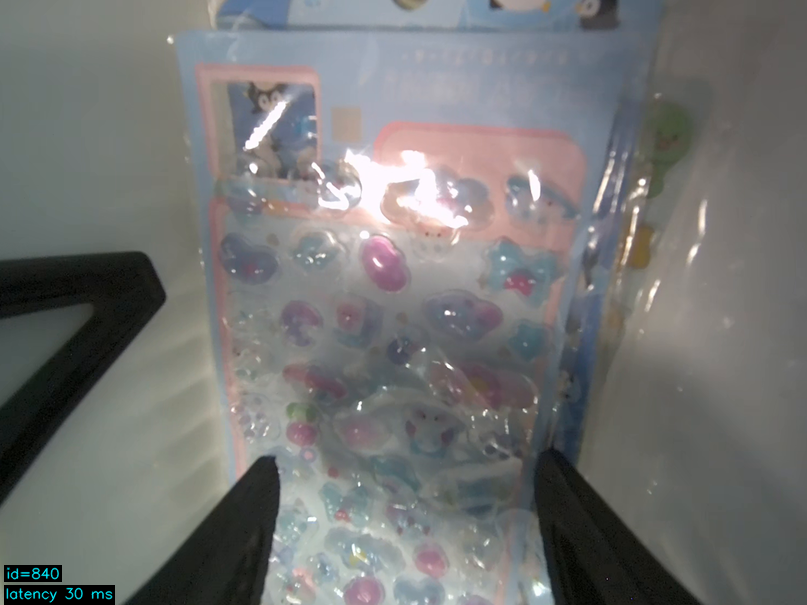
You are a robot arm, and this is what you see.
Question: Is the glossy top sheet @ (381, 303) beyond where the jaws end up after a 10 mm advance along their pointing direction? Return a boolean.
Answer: True

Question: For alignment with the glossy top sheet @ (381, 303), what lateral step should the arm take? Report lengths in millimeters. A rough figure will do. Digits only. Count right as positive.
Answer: -9

